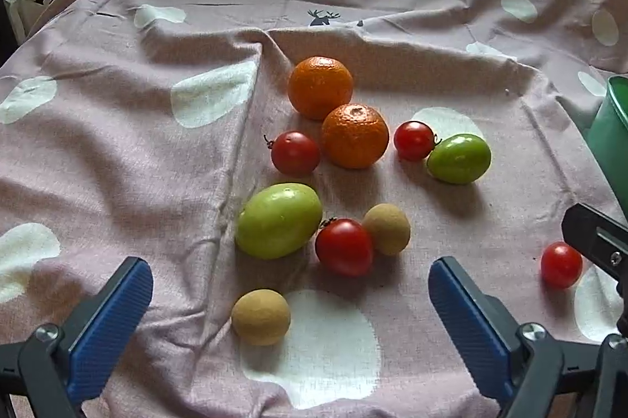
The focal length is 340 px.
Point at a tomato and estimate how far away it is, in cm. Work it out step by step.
Location: (342, 243)
Edges: (315, 247), (372, 247)
Apparent size = 372 - 315 = 57 px
Real size ≈ 2.9 cm
Depth = focal length × real size / apparent size = 340 × 2.9 / 57 = 17.3 cm
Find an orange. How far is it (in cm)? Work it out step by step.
Location: (320, 82)
Edges: (292, 104), (345, 67)
Apparent size = √((345 - 292)² + (104 - 67)²) = 65 px
Real size ≈ 4.6 cm
Depth = focal length × real size / apparent size = 340 × 4.6 / 65 = 24.1 cm
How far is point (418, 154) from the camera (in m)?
0.222
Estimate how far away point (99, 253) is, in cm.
15.9
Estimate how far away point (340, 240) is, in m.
0.164
